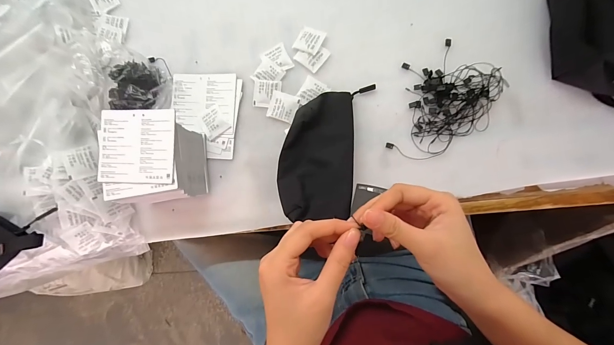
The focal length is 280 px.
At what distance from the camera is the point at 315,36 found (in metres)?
0.409

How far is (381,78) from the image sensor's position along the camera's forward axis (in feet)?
1.299

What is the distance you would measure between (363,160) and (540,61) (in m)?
0.266

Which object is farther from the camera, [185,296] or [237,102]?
[185,296]

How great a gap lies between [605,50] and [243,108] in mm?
452

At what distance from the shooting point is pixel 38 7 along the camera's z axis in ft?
1.426

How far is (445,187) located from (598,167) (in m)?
0.190

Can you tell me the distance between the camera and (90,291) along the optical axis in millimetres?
1063

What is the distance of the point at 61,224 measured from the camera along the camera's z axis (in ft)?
1.262

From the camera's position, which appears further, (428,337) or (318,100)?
(318,100)

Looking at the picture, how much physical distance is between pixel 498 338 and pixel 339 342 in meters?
0.156

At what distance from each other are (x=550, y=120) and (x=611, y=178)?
0.339 feet

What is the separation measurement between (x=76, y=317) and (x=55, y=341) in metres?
0.161

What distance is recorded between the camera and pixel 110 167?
1.151 ft

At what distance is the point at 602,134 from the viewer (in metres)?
0.350

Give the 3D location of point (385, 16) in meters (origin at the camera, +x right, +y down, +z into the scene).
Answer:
(0.117, -0.233, 0.410)

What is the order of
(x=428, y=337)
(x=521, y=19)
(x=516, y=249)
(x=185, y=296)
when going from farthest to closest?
(x=185, y=296)
(x=516, y=249)
(x=521, y=19)
(x=428, y=337)

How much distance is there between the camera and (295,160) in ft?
1.191

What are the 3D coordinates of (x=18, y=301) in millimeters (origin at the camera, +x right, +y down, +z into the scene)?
(-1305, 583, 1274)

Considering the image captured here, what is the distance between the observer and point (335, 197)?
13.37 inches

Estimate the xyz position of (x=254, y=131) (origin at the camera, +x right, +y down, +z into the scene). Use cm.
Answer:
(-7.8, -6.1, 41.3)

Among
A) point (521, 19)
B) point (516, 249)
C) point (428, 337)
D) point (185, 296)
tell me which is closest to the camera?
point (428, 337)

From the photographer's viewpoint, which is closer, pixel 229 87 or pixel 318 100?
pixel 318 100
